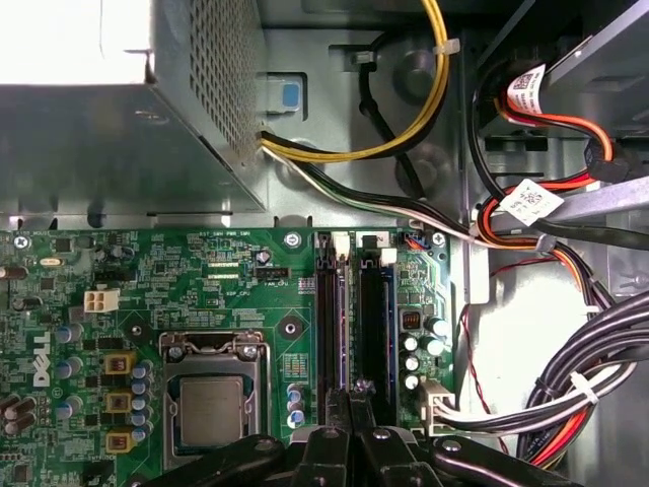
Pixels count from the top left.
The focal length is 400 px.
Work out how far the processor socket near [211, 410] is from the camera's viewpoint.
The processor socket near [211, 410] is at a depth of 19 centimeters.

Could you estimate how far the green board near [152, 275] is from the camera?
The green board near [152, 275] lies at roughly 20 centimeters from the camera.

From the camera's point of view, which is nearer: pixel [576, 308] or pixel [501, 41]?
Of pixel [576, 308] and pixel [501, 41], the lower depth value goes to pixel [501, 41].

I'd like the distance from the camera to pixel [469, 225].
Pixel [469, 225] lies at roughly 20 centimeters from the camera.

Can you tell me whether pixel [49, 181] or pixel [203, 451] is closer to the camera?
Comparing how far pixel [49, 181] and pixel [203, 451] are from the camera, the nearer is pixel [49, 181].

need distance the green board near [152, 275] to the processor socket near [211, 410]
Taking depth into account, the green board near [152, 275] and the processor socket near [211, 410] are 7 centimeters apart.

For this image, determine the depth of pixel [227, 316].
The distance from the camera to pixel [227, 316] is 20 centimeters.

